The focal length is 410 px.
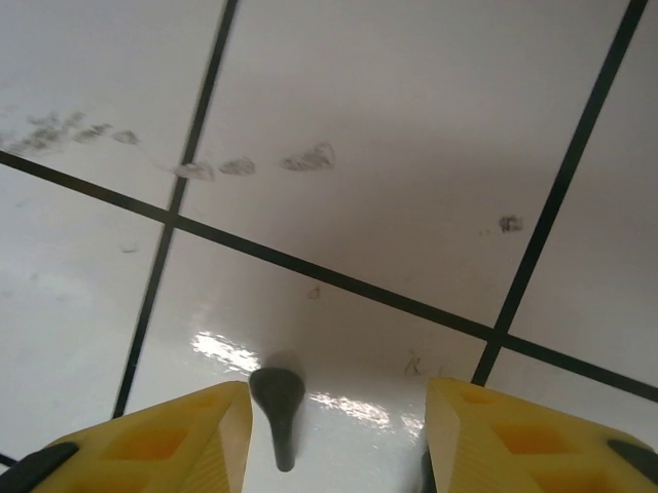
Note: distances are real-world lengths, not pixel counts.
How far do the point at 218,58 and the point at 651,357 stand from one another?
143 millimetres

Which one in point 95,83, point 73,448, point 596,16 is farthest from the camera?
point 95,83

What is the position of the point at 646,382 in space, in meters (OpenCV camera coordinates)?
(0.085, 0.035, 0.107)

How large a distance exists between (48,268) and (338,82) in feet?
0.352

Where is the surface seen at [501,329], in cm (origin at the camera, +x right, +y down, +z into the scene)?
(4.7, 2.2, 11.1)

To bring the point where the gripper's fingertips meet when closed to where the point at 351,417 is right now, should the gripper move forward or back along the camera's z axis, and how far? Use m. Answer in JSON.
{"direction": "forward", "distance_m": 0.027}

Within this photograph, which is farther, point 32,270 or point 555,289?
point 32,270

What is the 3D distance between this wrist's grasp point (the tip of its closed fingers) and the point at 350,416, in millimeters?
31

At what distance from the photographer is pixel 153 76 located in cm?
11.7

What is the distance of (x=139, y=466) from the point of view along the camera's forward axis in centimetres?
5.8

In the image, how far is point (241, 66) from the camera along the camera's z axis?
11.3cm

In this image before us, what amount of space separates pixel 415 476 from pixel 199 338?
7.7cm

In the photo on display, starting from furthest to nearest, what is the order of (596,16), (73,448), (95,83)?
1. (95,83)
2. (596,16)
3. (73,448)

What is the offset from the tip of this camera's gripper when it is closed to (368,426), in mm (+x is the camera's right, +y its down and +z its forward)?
(10, 18, 27)

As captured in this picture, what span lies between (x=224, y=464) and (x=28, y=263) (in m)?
0.102

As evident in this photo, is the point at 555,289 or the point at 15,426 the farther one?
the point at 15,426

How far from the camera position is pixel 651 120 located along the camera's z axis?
100 mm

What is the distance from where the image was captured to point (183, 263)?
0.400 feet

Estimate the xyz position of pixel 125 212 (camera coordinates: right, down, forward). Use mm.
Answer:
(-62, -12, 123)

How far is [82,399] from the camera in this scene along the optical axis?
5.21 inches

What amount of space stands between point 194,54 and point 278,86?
0.026m

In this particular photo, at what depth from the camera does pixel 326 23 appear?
108 mm

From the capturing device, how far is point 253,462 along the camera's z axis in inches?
4.97

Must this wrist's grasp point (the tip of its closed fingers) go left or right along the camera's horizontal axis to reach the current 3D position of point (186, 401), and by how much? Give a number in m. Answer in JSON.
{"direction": "left", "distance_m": 0.030}

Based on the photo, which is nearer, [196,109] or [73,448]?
[73,448]

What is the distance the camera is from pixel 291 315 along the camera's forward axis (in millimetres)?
119

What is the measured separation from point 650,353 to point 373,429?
77mm
